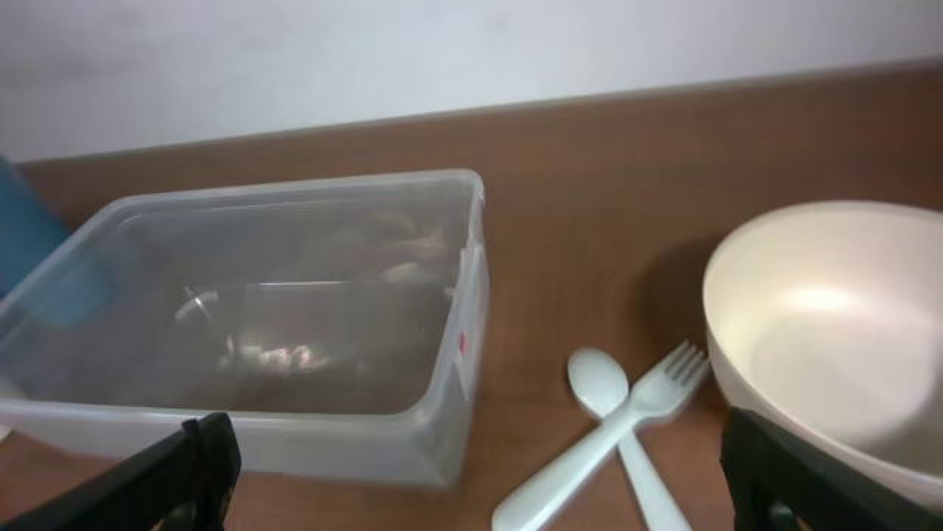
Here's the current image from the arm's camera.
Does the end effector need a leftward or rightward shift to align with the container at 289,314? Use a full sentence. With respect to the fingers, the container at 289,314 is located on the left.
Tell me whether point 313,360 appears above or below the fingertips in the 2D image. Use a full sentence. In the 2D image, point 313,360 is above the fingertips.
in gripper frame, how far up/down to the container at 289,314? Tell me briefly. Shift 13.4 centimetres down.
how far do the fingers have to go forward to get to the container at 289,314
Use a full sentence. Moving straight along its axis, the tool tip reaches the level of the container at 289,314 after 27.4 centimetres.
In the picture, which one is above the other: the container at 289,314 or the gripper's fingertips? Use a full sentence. The container at 289,314 appears above the gripper's fingertips in the picture.
